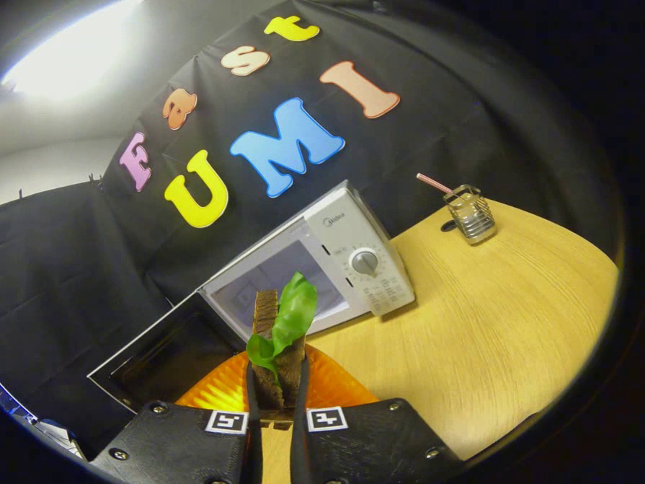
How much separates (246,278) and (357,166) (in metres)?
0.544

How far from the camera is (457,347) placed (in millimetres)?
244

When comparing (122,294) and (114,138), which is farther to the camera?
(114,138)

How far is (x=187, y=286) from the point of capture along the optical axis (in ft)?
3.449

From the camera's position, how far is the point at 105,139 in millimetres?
1480

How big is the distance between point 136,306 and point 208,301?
832 millimetres

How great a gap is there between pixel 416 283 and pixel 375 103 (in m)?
0.655

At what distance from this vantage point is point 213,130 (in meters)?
0.794

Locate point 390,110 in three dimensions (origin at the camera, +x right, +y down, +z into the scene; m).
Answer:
(0.250, -0.502, 0.653)

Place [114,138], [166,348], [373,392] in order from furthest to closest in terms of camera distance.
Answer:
[114,138] > [166,348] > [373,392]

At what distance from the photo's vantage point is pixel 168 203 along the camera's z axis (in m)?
0.941

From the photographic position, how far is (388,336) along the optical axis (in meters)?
0.354

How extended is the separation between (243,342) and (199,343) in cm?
11.8

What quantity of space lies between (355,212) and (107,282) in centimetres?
124.3

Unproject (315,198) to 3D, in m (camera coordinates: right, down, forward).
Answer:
(-0.021, -0.175, 0.809)

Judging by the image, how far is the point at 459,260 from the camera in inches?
17.18

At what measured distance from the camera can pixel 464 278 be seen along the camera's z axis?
1.219 feet

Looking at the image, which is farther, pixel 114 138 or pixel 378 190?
pixel 114 138

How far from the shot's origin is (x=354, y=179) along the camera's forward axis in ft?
2.496

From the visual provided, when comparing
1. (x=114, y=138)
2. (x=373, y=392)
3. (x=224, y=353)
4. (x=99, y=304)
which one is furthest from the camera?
(x=114, y=138)

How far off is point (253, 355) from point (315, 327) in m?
0.396

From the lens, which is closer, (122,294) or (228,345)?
(228,345)

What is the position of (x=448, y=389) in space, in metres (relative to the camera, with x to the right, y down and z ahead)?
(0.157, 0.182, 0.188)
